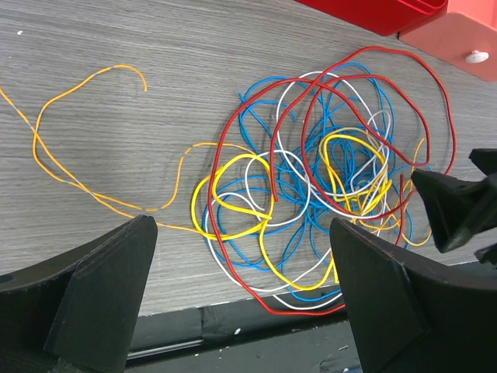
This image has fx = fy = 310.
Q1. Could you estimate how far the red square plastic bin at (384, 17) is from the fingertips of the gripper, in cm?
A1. 28.0

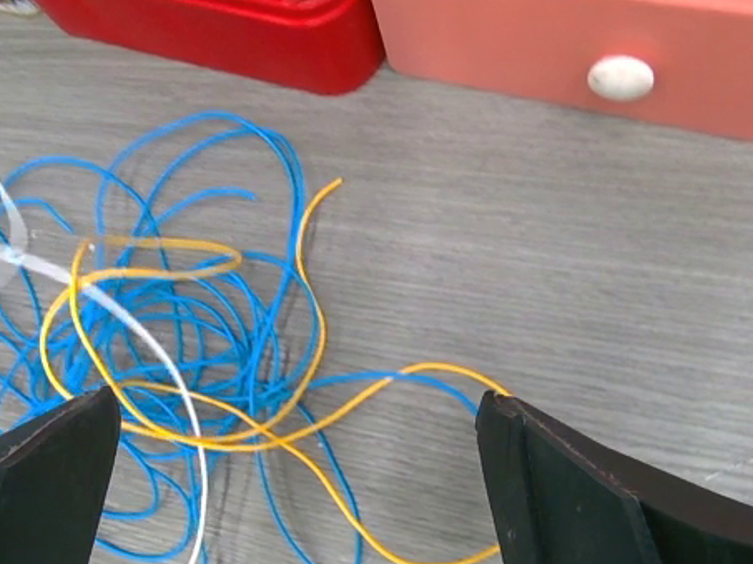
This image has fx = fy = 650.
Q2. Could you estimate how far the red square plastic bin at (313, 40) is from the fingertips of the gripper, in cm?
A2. 16.7

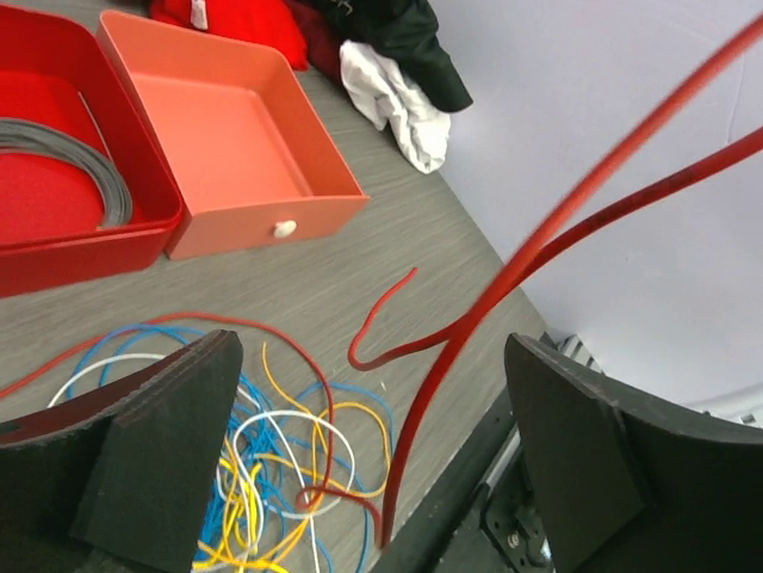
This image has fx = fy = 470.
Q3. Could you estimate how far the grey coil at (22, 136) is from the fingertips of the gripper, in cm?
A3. 32.7

